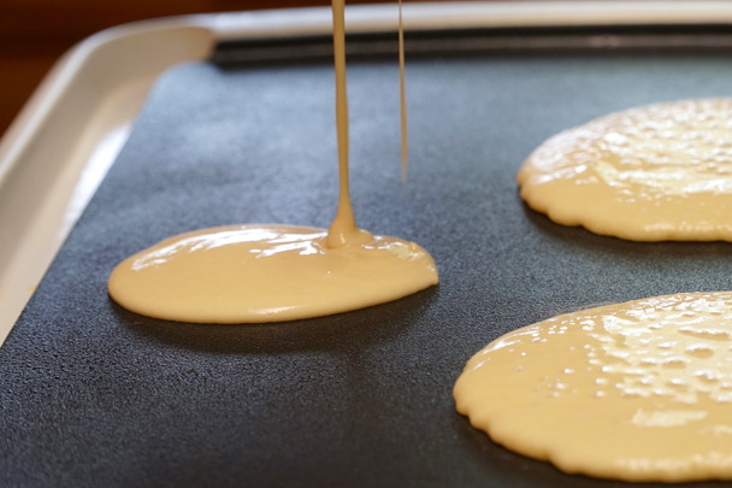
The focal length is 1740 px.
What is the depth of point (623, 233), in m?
0.52
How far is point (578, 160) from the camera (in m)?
0.56
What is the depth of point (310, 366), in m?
0.46
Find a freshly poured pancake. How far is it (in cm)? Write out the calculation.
Location: (267, 274)
Edge pixels: (108, 283), (434, 269)
Size in the image = √((434 - 108)² + (283 - 269)²) = 326 px
Physical size ≈ 9.3 cm
Distance from the camera = focal length × physical size / size in the image = 1740 × 9.3 / 326 = 49.6 cm
